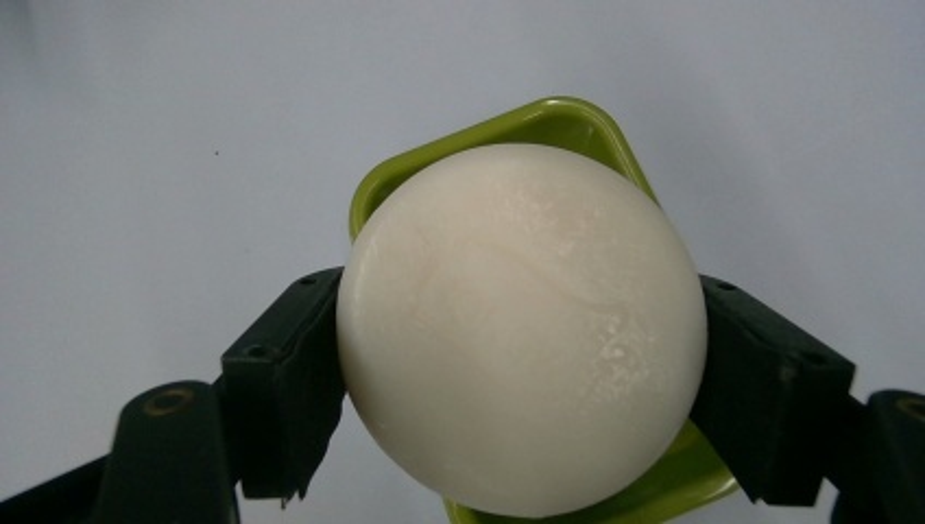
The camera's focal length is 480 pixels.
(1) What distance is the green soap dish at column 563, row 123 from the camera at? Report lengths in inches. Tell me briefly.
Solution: I'd say 6.2 in.
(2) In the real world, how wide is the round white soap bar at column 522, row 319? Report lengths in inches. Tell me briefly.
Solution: My estimate is 2.4 in.
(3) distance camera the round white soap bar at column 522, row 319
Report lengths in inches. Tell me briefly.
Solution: It's about 2.8 in away.
